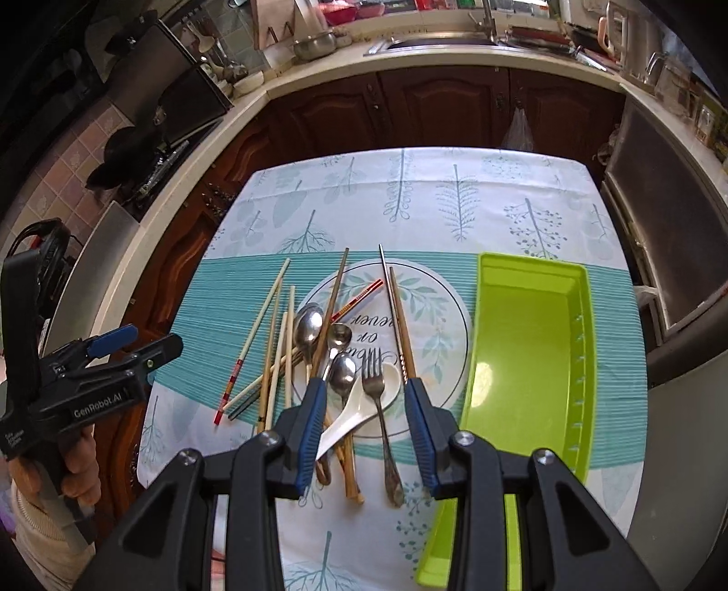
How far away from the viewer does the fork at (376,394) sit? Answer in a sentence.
From the lens, the fork at (376,394) is about 24.4 cm away.
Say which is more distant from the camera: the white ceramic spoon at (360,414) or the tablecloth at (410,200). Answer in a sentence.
Of the white ceramic spoon at (360,414) and the tablecloth at (410,200), the one sitting further away is the tablecloth.
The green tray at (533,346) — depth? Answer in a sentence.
From the lens, the green tray at (533,346) is about 23.6 cm away.
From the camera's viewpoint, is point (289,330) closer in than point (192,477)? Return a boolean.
False
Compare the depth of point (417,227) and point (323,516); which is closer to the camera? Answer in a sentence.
In the comparison between point (417,227) and point (323,516), the closer to the camera is point (323,516).
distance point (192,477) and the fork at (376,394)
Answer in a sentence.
Measured point to point, point (192,477) and the fork at (376,394) are 19.8 cm apart.
